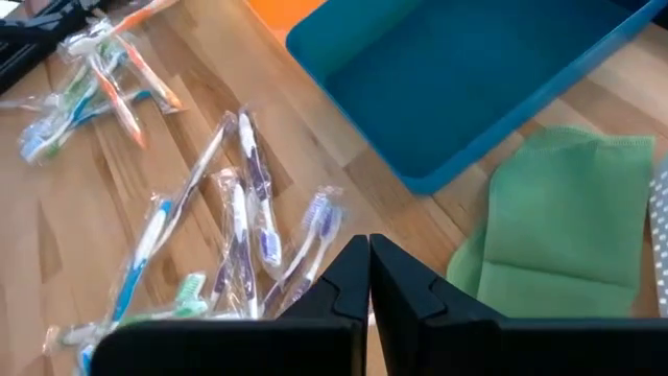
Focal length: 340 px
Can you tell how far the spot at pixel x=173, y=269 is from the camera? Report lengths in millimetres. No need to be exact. 328
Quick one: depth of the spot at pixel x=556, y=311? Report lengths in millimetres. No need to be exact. 221
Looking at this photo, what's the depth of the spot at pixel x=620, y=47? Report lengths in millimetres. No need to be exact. 273
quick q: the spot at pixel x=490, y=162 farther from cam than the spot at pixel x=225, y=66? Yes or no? no
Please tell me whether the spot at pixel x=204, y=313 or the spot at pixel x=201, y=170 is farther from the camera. spot at pixel x=201, y=170
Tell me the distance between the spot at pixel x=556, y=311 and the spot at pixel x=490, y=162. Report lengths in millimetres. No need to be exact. 118
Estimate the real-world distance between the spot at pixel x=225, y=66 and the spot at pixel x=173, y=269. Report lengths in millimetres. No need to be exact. 235
